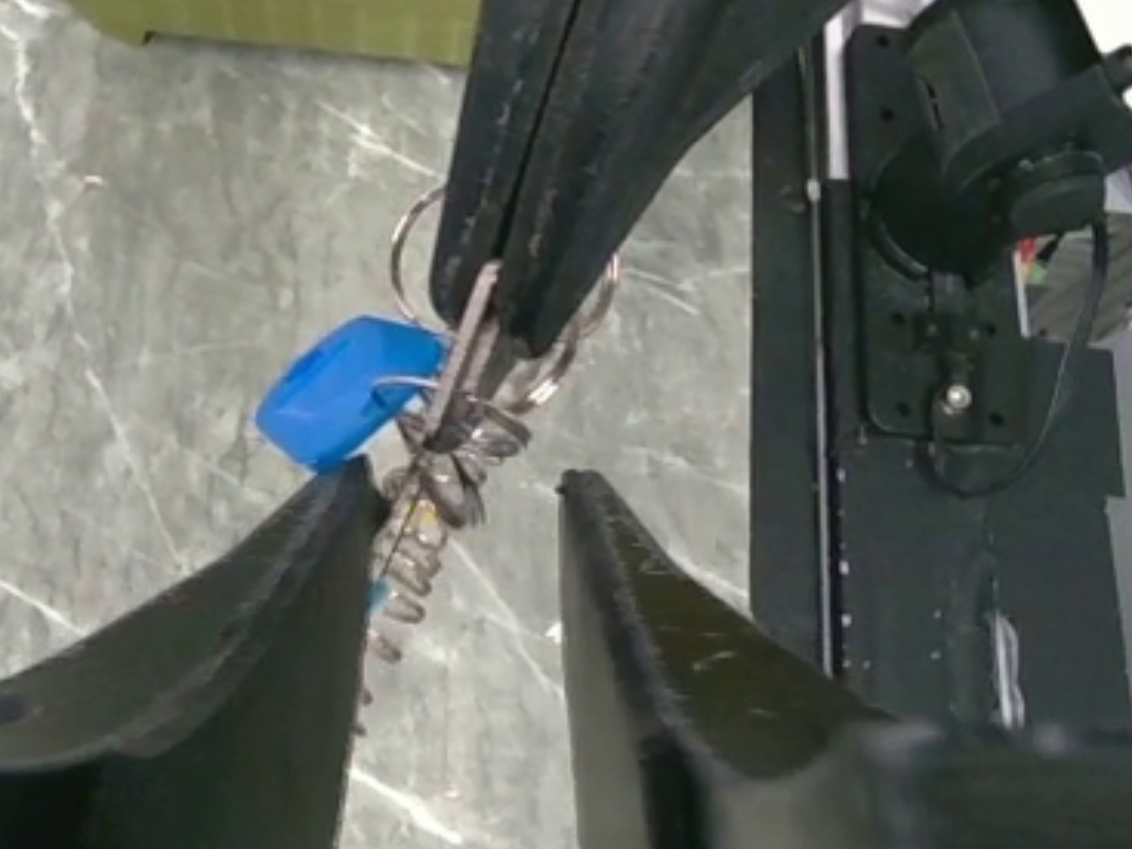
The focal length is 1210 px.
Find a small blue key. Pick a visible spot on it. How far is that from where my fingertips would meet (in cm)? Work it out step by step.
Where the fingertips would meet: pixel (463, 491), depth ~ 14.9 cm
Small blue key: pixel (325, 409), depth ~ 13.3 cm
Ahead = object depth - fingertip depth = 13.3 - 14.9 = -1.6 cm
Right of the fingertips ~ -1.4 cm
Down from the fingertips ~ -1.1 cm
Total distance = sqrt(ahead**2 + right**2 + down**2) = sqrt((-1.6)**2 + (-1.4)**2 + (-1.1)**2) = 2.4 cm
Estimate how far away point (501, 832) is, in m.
0.43
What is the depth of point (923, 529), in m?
0.48
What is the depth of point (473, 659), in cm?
44.8
